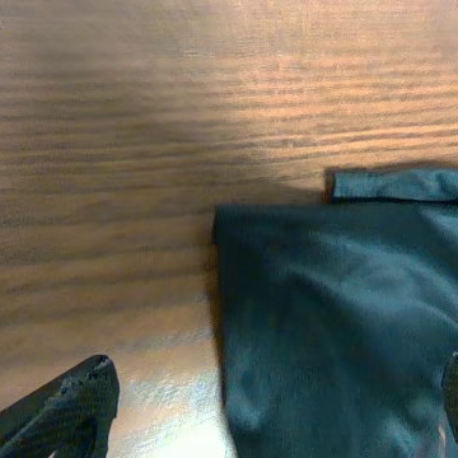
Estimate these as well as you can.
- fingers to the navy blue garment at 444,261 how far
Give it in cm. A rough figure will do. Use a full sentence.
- The gap from the gripper tips to the navy blue garment at 444,261 is around 12 centimetres.
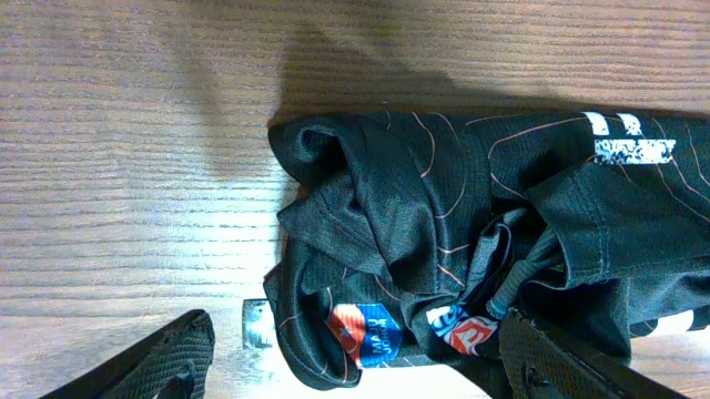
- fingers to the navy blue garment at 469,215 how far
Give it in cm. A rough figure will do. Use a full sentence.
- The gap from the gripper tips to the navy blue garment at 469,215 is around 6 centimetres.
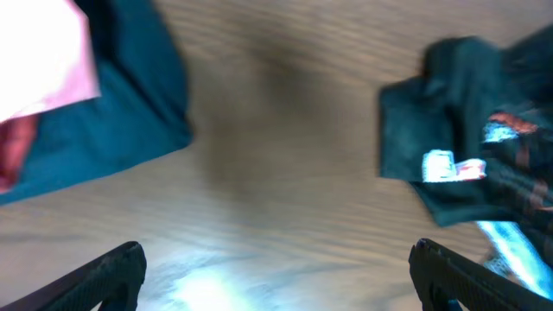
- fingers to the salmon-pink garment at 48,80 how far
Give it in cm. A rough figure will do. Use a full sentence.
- The gap from the gripper tips to the salmon-pink garment at 48,80 is around 17 centimetres.
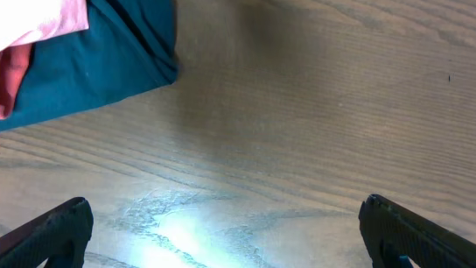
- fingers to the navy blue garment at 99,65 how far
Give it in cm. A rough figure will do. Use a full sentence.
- The gap from the gripper tips to the navy blue garment at 99,65 is around 17 centimetres.
